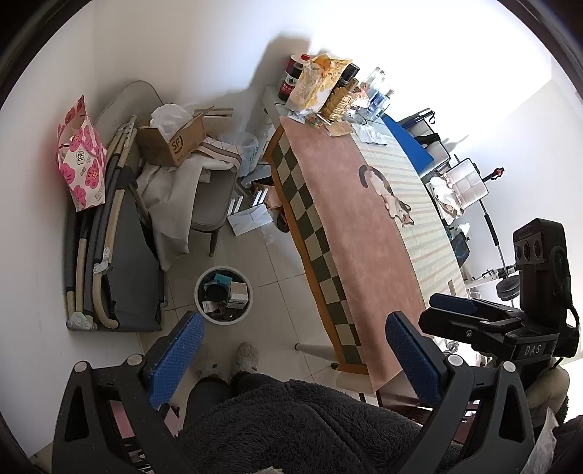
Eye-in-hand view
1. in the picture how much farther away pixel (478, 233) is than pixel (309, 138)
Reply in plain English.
About 47.1 inches further away.
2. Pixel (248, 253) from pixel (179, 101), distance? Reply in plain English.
Straight line: 33.8 inches.
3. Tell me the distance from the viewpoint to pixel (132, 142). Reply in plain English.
18.0 inches from the camera.
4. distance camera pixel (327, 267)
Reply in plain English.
The depth is 25.2 inches.
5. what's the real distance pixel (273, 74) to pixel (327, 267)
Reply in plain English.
Just about 30.5 inches.
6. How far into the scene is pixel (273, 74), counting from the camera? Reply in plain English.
27.8 inches, roughly.
